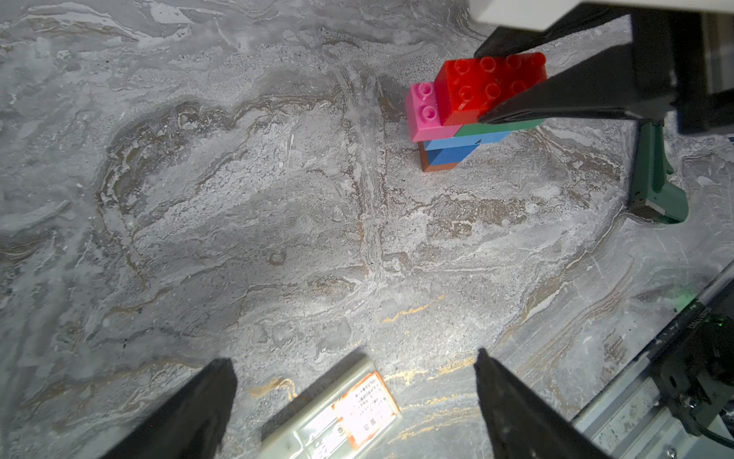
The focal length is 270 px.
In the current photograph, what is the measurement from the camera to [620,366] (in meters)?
0.30

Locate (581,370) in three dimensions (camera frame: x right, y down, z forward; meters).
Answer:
(0.211, 0.129, 0.284)

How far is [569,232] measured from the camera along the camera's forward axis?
0.31 meters

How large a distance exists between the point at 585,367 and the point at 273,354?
30.1 centimetres

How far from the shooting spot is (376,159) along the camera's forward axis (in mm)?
265

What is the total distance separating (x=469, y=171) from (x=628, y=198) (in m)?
0.21

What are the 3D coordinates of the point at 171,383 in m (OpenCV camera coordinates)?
(-0.141, 0.103, 0.195)

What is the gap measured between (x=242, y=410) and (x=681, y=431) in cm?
43.0

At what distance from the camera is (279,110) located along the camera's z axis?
0.816 ft

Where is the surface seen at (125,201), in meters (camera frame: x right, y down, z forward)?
(-0.188, -0.021, 0.205)

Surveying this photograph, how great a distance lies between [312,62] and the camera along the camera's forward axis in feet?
0.87

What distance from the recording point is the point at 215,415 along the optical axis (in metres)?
0.08

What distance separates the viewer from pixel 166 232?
20.9cm

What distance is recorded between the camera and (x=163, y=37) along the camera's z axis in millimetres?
232

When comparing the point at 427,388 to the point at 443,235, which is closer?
the point at 427,388

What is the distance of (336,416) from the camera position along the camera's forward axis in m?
0.20

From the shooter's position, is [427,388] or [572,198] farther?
[572,198]

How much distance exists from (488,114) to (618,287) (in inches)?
10.73

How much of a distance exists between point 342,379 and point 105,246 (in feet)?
0.66

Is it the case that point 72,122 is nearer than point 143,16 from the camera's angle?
Yes

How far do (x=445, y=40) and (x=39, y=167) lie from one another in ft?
1.28

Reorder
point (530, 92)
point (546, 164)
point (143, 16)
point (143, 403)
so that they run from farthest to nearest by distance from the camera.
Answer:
point (546, 164) → point (143, 16) → point (143, 403) → point (530, 92)

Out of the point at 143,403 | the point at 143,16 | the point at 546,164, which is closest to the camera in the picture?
the point at 143,403
